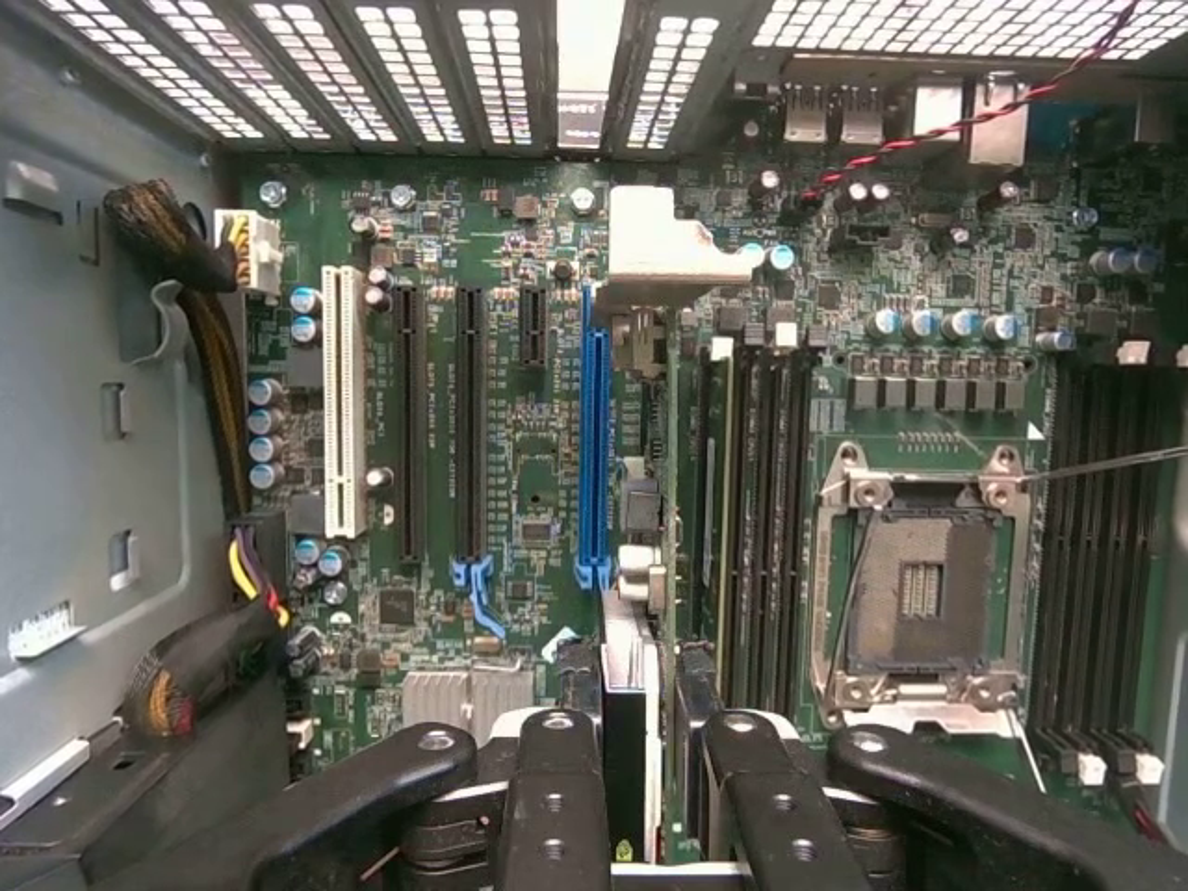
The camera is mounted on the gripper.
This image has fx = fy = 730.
Checking: how far is the open processor socket from my camera right now? (in millimetres) Roughly is fine. Answer in JSON.
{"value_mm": 255}

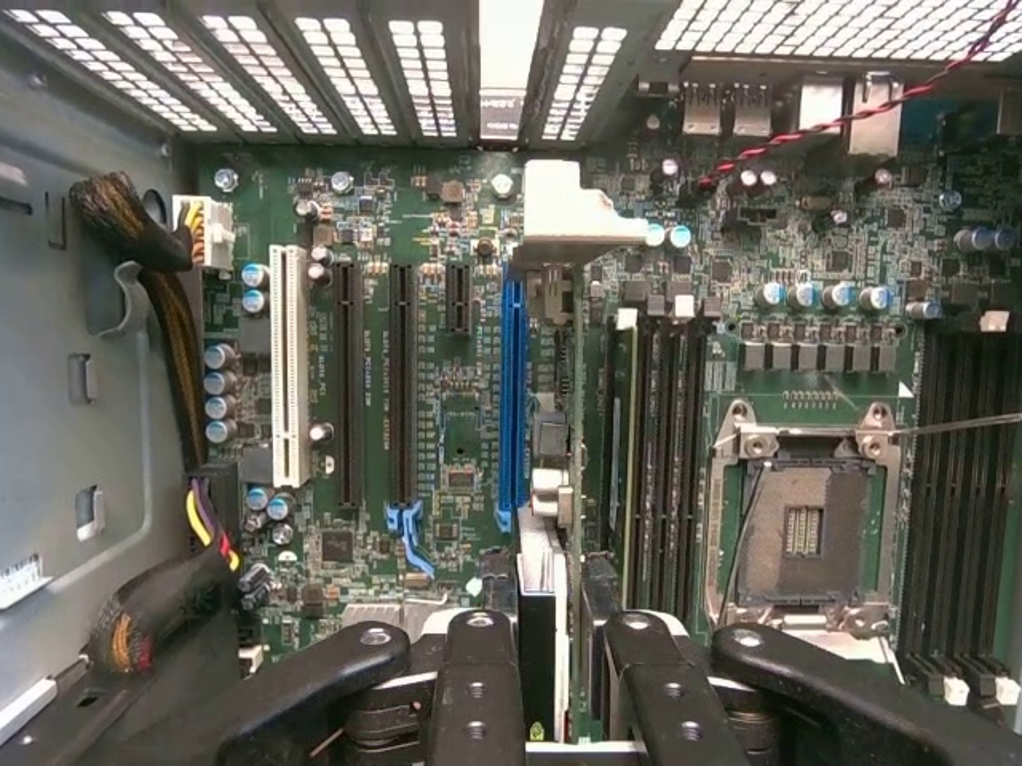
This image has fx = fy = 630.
Checking: how far is the empty square processor socket from my camera right now? (in millimetres) Roughly is fine. Answer in JSON.
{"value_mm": 247}

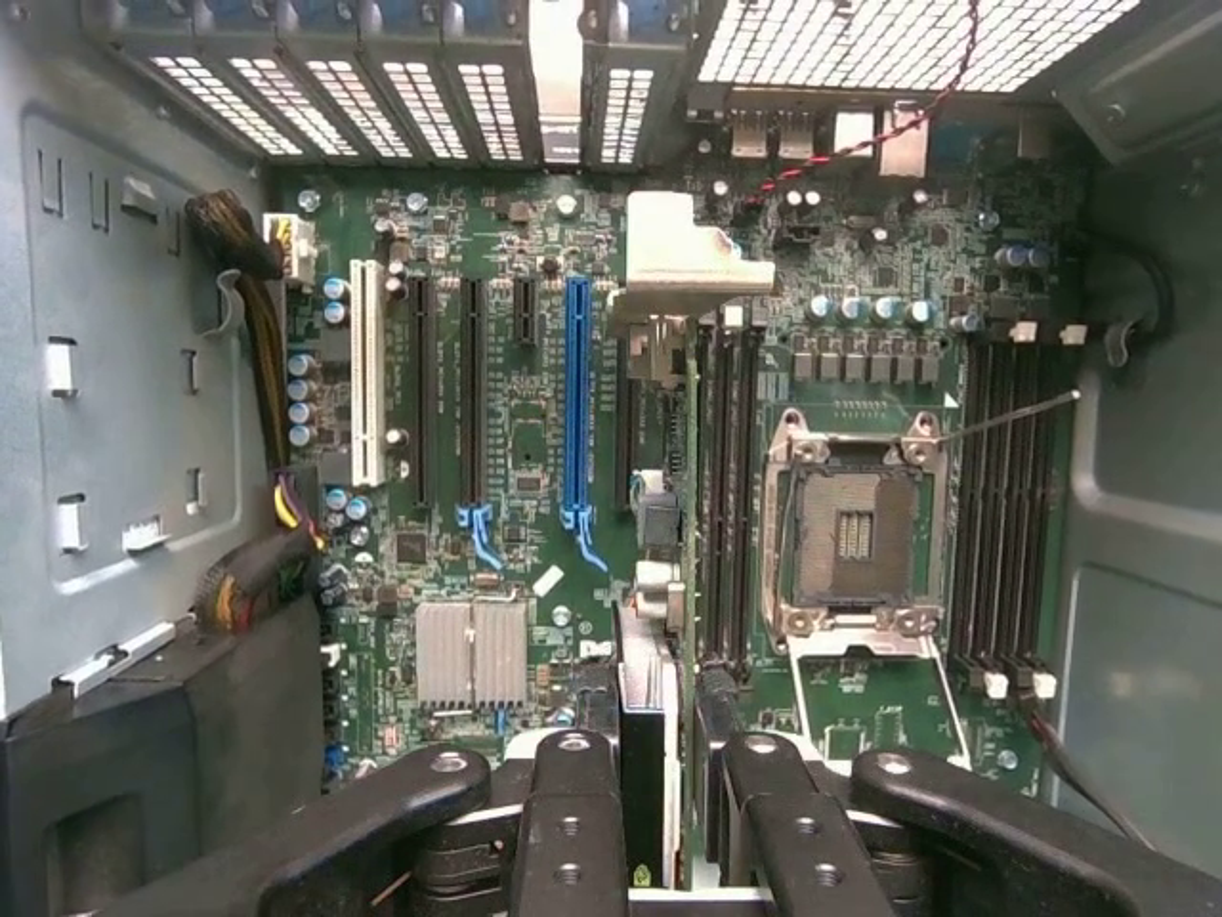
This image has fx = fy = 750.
Checking: how far is the empty square processor socket from my camera right now? (in millimetres) Roughly is fine. Answer in JSON.
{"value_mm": 311}

